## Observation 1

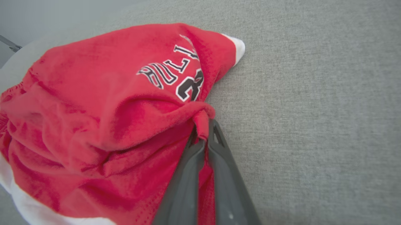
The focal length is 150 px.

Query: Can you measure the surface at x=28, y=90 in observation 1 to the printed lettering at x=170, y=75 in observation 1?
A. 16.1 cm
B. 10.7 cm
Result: A
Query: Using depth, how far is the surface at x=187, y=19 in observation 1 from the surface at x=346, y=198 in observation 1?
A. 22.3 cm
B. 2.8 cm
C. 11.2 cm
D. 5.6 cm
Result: A
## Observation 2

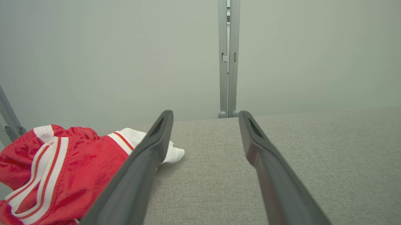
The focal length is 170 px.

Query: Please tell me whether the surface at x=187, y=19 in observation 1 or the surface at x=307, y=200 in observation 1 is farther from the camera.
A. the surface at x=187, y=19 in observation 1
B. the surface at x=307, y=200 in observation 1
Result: A
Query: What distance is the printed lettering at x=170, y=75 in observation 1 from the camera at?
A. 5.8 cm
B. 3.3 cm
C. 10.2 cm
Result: C
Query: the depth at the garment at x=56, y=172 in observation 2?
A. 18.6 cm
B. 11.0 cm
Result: A
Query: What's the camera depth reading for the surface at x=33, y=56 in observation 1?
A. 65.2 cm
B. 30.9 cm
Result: B
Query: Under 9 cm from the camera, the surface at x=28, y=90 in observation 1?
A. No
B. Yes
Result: A
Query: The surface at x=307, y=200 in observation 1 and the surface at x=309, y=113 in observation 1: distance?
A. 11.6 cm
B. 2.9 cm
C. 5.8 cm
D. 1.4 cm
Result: C
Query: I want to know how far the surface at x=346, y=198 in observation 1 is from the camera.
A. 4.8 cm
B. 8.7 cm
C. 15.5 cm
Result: B
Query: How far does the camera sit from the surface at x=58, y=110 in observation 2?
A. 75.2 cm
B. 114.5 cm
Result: A
